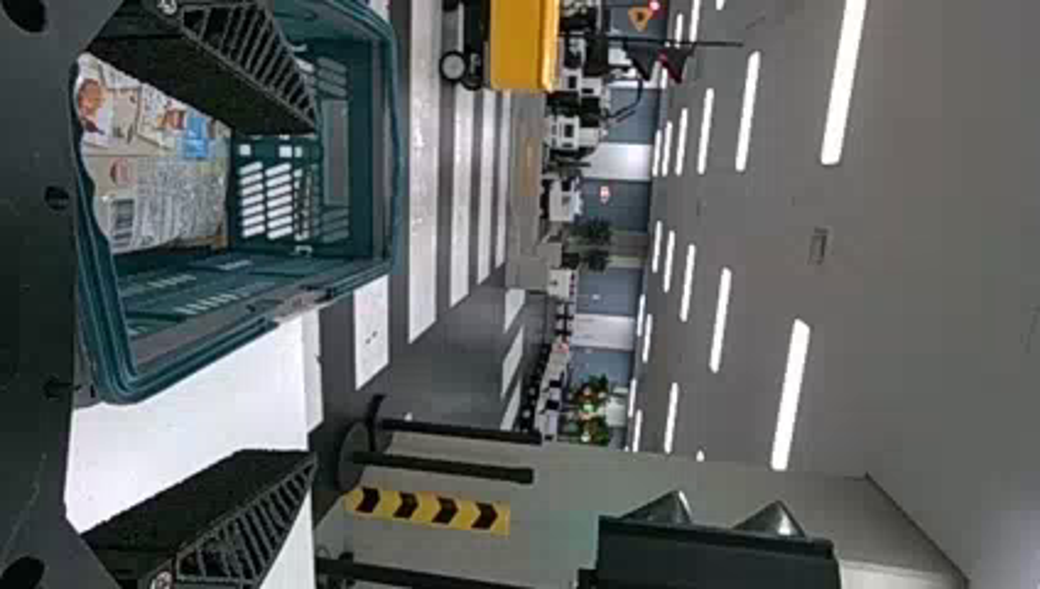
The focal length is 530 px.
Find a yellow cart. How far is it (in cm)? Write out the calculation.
Location: (521, 42)
Edge pixels: (464, 46), (558, 46)
Size in pixels = 558 - 464 = 94 px
Real size ≈ 60.4 cm
Depth = focal length · real size / size in pixels = 530 · 60.4 / 94 = 340.6 cm
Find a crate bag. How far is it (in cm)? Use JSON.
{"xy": [170, 204], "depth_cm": 36.0}
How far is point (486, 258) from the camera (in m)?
5.430
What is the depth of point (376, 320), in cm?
274.9
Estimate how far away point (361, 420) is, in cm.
266.8
